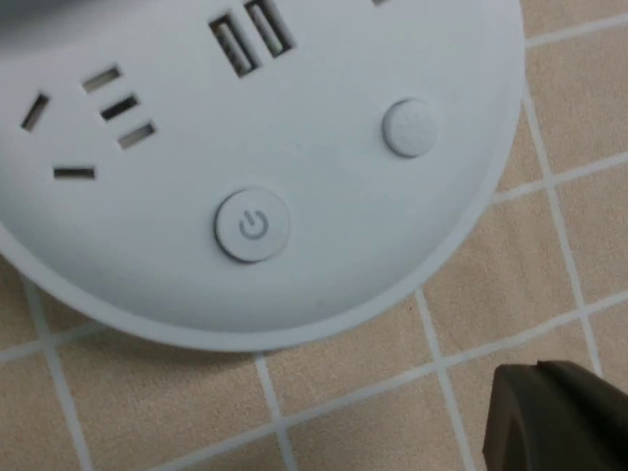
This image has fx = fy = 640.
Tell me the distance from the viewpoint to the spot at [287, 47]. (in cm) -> It's about 13.5 cm away.
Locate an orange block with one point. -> I can't spot any orange block.
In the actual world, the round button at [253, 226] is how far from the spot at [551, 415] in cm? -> approx 6.5 cm
